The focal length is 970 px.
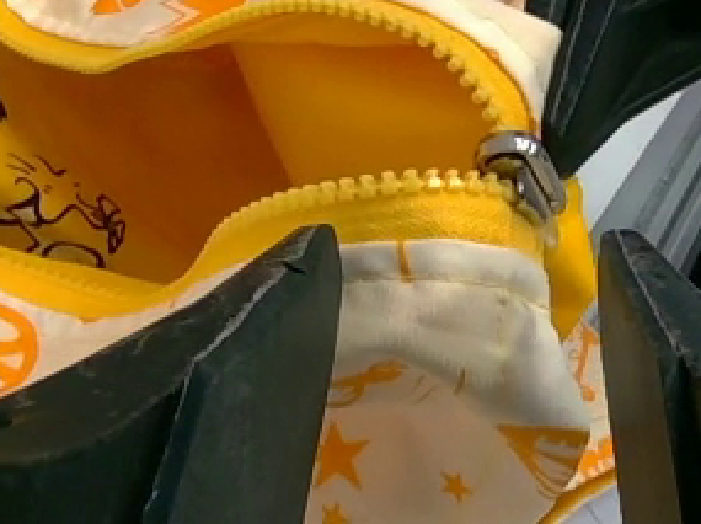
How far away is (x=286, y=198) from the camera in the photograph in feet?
0.556

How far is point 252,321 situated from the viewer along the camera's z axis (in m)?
0.110

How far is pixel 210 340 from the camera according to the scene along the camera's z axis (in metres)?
0.103

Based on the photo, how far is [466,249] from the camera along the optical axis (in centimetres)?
15.8

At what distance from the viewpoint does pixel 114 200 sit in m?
0.314

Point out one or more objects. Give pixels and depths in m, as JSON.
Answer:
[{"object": "metal slider", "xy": [525, 168], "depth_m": 0.163}, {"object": "yellow zipper", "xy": [384, 193], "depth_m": 0.161}]

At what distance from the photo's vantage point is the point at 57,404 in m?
0.088

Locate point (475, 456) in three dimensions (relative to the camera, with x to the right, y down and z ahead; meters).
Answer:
(0.023, 0.035, 0.179)

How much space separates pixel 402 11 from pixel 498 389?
0.068 meters

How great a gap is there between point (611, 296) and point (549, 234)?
43mm

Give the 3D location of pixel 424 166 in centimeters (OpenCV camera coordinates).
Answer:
(1.4, -1.8, 18.2)

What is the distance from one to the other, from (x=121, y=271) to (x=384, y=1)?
153mm

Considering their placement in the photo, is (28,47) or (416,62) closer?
(416,62)

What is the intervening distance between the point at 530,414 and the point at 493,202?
0.037 m

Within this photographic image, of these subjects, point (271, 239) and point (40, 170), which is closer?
point (271, 239)

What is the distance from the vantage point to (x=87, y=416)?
0.084 m

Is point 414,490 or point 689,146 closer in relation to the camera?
point 414,490

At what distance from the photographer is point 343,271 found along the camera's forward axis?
0.162 m
